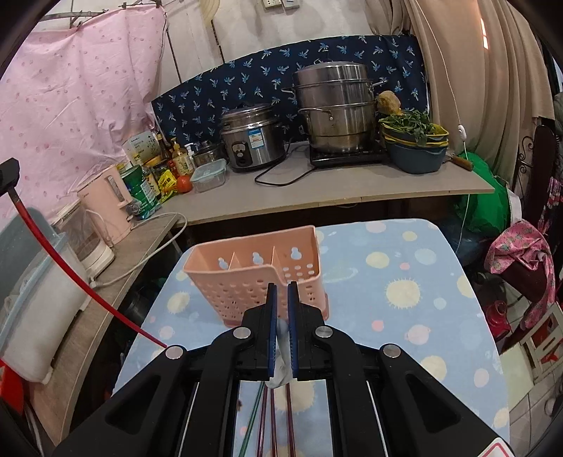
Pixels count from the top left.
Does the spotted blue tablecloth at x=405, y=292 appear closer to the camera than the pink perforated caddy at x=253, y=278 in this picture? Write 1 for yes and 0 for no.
0

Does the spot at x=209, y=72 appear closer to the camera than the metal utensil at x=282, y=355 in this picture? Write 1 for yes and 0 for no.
0

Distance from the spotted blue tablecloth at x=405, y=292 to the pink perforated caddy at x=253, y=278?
roughly 256 mm

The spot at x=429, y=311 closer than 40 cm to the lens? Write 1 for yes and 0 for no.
1

